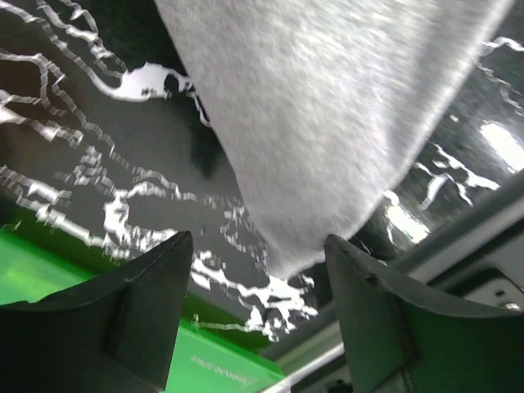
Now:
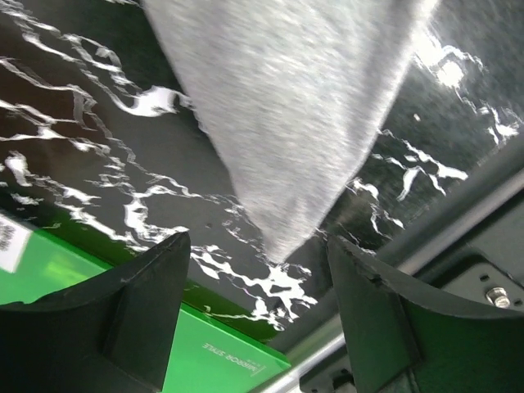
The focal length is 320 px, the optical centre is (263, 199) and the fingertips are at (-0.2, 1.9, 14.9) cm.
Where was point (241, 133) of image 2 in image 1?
[257, 132]
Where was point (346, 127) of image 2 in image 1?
[387, 131]
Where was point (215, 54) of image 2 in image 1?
[232, 25]
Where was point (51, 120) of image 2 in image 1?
[7, 97]
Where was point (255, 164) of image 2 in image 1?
[272, 170]
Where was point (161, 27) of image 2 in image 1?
out of view
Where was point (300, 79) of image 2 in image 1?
[337, 66]
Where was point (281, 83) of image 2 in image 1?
[314, 70]
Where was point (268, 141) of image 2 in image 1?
[291, 144]
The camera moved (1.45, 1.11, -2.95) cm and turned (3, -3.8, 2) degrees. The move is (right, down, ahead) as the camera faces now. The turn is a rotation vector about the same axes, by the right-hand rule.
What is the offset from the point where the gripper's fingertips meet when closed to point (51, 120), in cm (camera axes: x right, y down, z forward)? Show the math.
In image 1: (7, 97)
Lens distortion: small
Without the rotation = (7, 97) rotated by (-3, 3.8, -2) degrees = (40, 128)
Disparity in x = 40 − 51 = -11 px
Pixels from centre = 40 − 263 = -223 px
Depth = (focal length × move right − pixels from centre × move ahead) / disparity = (320 × 1.45 − (-223) × (-2.95)) / (-11) = (464 − 657.85) / (-11) = -193.85 / (-11) = 17.6 cm
Right of the camera ≈ -11.8 cm
Down from the camera ≈ -4.4 cm
Offset = (right, down, depth) − fingertips = (-11.8, -4.4, 17.6) − (-0.2, 1.9, 14.9) = (-11.6, -6.3, 2.7) cm
Would the fingertips close on that exact spot? no
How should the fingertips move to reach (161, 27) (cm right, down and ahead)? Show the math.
In image 1: out of view, so can't triangulate
Depth by eye ≈ 14.7 cm
Right of the camera = (x − centre x) × depth / focal length = (161 − 263) × 14.7 / 320 = -4.7 cm
Down from the camera = (y − centre y) × depth / focal length = (27 − 199) × 14.7 / 320 = -7.9 cm
Offset = (right, down, depth) − fingertips = (-4.7, -7.9, 14.7) − (-0.2, 1.9, 14.9) = (-4.5, -9.8, -0.2) cm
Would the fingertips close on that exact spot? no
